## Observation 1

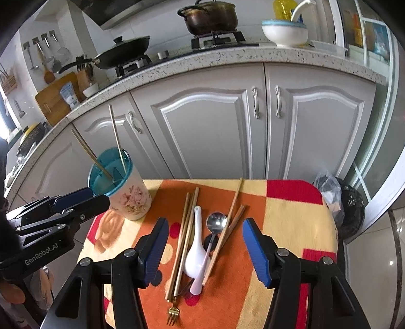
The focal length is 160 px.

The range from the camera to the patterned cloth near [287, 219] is 25.8 centimeters.
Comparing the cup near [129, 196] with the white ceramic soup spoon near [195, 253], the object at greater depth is the cup.
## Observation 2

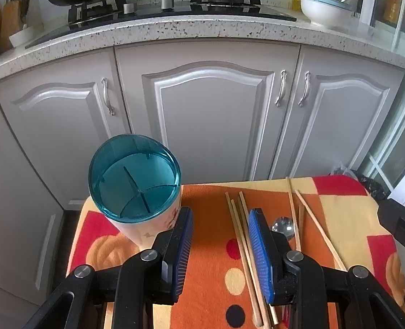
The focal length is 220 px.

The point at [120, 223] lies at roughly 24.4 centimeters from the camera.
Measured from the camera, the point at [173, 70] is 48.7 centimeters away.
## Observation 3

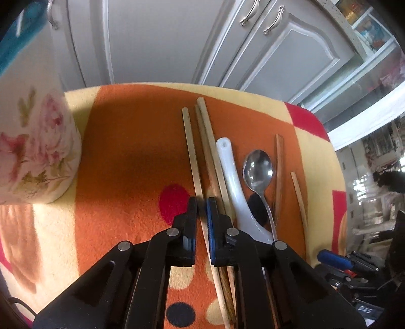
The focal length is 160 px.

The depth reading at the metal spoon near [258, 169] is 13.9 centimeters.
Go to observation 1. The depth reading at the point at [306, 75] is 33.9 centimeters.
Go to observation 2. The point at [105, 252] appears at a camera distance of 32.1 centimeters.
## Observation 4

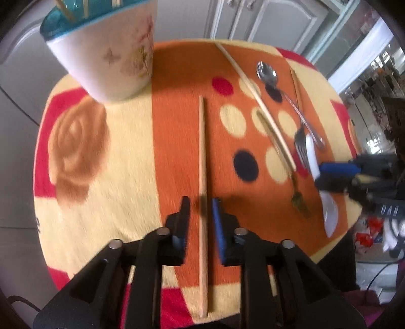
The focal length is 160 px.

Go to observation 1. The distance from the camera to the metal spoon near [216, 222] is 28.1 centimeters.
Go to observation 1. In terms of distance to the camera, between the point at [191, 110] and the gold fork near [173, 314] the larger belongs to the point at [191, 110].
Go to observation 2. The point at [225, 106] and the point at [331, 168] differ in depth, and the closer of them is the point at [225, 106].
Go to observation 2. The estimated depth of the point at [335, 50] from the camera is 44.3 centimeters.
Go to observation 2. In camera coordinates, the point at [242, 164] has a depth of 73.6 centimeters.
